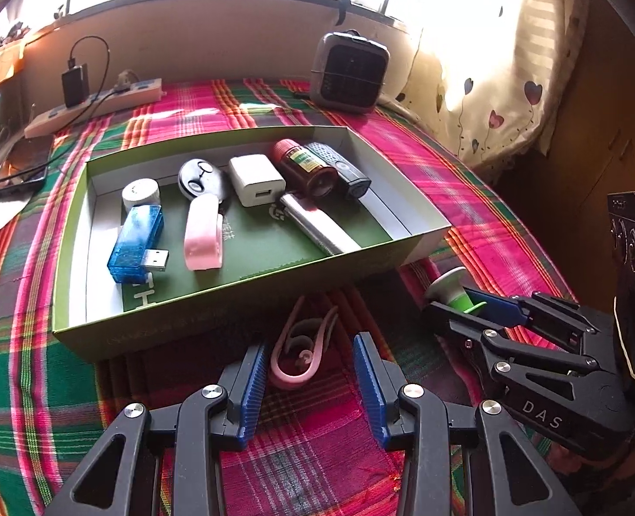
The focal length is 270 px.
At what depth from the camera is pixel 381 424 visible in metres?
0.067

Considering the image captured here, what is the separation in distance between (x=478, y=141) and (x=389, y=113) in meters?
0.233

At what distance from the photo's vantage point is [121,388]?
0.297 feet

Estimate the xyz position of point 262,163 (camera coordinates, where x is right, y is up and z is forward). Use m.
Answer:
(-0.041, 0.071, 0.190)

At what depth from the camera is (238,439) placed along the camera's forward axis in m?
0.061

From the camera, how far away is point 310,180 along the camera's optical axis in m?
0.182

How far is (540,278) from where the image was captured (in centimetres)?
23.6

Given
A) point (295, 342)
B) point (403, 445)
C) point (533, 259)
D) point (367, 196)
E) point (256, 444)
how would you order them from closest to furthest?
point (403, 445) → point (256, 444) → point (295, 342) → point (367, 196) → point (533, 259)

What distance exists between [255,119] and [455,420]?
34.3 centimetres

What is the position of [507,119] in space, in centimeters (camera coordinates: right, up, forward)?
(46.2, 34.1, 46.5)

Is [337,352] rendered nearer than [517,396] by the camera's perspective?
No

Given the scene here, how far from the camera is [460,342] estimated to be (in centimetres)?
12.2

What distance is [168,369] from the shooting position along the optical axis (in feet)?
0.344

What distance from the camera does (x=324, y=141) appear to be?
244 millimetres

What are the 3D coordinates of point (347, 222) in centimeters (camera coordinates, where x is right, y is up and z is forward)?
(2.3, 2.6, 19.9)

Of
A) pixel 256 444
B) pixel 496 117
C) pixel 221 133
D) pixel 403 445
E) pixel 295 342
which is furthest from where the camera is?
pixel 496 117

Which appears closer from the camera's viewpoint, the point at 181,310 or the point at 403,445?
the point at 403,445

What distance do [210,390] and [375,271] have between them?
119 millimetres

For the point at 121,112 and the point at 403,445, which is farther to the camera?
the point at 121,112

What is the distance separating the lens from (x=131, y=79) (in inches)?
11.94

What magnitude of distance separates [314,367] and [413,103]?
684 mm

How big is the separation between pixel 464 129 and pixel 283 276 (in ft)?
1.994

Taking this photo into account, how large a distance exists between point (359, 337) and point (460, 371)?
3.33 inches
